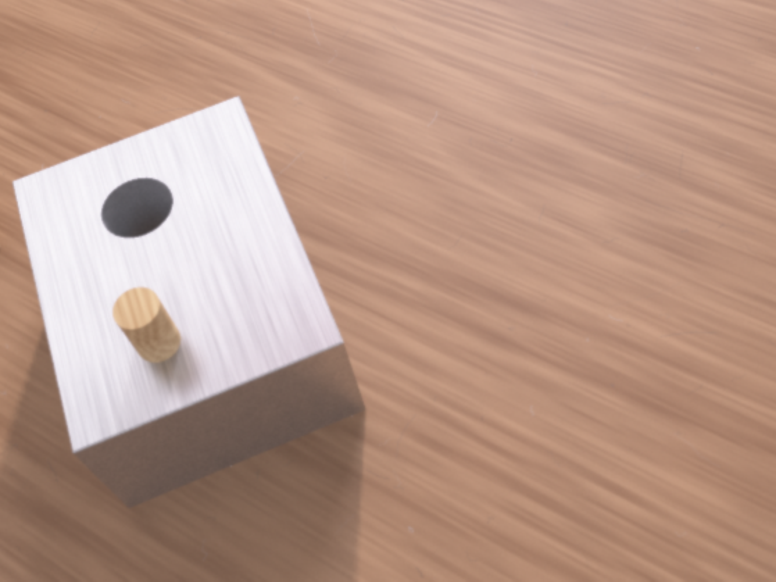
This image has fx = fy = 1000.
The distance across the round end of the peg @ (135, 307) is 1.5 cm.
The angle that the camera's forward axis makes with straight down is 31°.
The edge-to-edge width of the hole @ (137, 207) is 2.6 cm.
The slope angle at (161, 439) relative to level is 90°.
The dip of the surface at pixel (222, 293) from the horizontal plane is 0°.
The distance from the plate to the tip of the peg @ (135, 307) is 2.2 cm.
